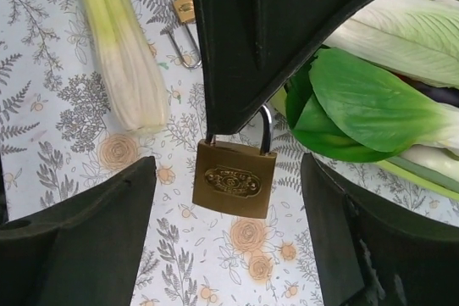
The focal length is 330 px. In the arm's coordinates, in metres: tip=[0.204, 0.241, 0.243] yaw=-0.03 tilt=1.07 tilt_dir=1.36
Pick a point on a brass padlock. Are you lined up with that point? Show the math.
Brass padlock: at (234, 172)
Spot straight below the gripper: (228, 163)
Offset right in the image ≈ 0.003 m
Offset up in the image ≈ -0.004 m
Image right, in the arm's axes = (cos(yaw), sin(yaw)) = (cos(-0.03), sin(-0.03)) = (1.000, -0.030)
Image up, in the arm's axes = (-sin(yaw), cos(yaw)) = (0.030, 1.000)
Move = offset right * image right + offset up * image up = 0.003 * (1.000, -0.030) + (-0.004) * (0.030, 1.000) = (0.003, -0.004) m
Target = tip + move = (0.204, 0.241) + (0.003, -0.004) = (0.207, 0.237) m
Distance to move = sqrt(0.003^2 + (-0.004)^2) = 0.005 m
Lined up (within 0.02 m)? 0.005 < 0.02, so yes
